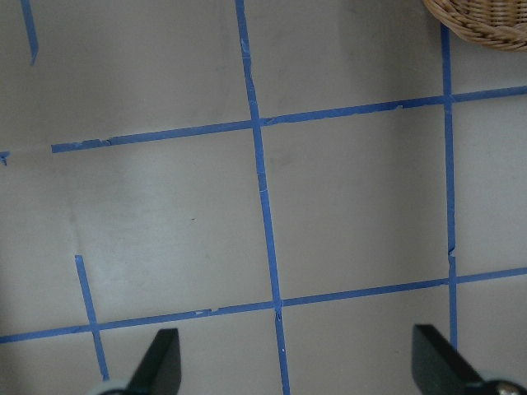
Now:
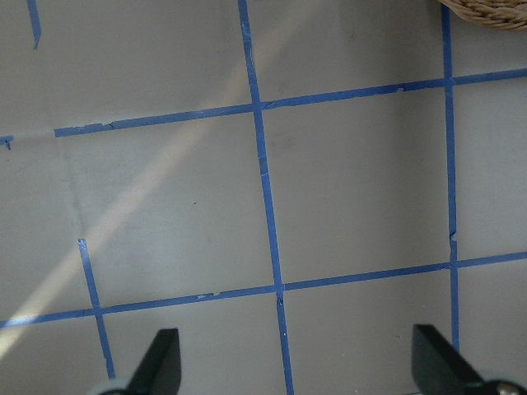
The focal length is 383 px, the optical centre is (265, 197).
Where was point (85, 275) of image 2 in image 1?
[81, 291]
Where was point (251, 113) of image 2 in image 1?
[250, 130]
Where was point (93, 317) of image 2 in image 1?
[90, 333]
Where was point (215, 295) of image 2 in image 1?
[213, 311]
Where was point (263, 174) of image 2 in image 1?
[261, 191]
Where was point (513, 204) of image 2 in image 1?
[511, 220]
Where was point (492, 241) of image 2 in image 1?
[491, 257]
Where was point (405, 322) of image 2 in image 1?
[404, 338]
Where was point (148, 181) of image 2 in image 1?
[146, 197]
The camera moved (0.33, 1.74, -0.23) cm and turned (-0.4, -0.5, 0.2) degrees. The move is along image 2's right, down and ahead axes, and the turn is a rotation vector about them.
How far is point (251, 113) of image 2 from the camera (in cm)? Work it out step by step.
In image 1: (250, 130)
Lens distortion: small
Corrected for the turn = (250, 130) rotated by (0.4, 0.5, -0.2) degrees = (253, 127)
Shift in y = 127 - 113 = 14 px
Pixels from centre = 127 - 197 = -70 px
Depth = (focal length × move down - pixels from centre × move ahead) / shift = (383 × 1.74 - (-70) × (-0.23)) / 14 = (666.42 - 16.1) / 14 = 650.32 / 14 = 46.5 cm
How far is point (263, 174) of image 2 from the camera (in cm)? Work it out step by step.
In image 1: (261, 191)
Lens distortion: small
Corrected for the turn = (261, 191) rotated by (0.4, 0.5, -0.2) degrees = (264, 188)
Shift in y = 188 - 174 = 14 px
Pixels from centre = 188 - 197 = -9 px
Depth = (focal length × move down - pixels from centre × move ahead) / shift = (383 × 1.74 - (-9) × (-0.23)) / 14 = (666.42 - 2.07) / 14 = 664.35 / 14 = 47.5 cm
